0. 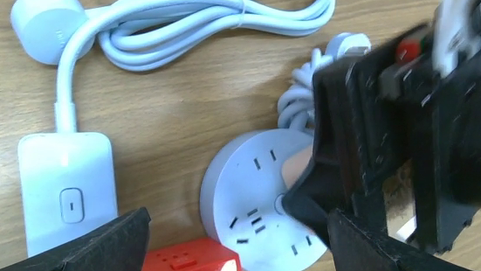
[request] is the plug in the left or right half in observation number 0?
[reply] left
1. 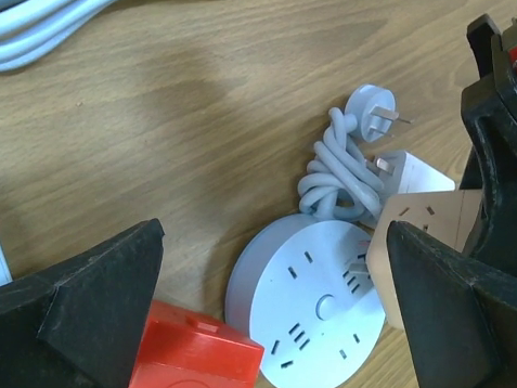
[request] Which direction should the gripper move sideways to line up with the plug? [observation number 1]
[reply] right
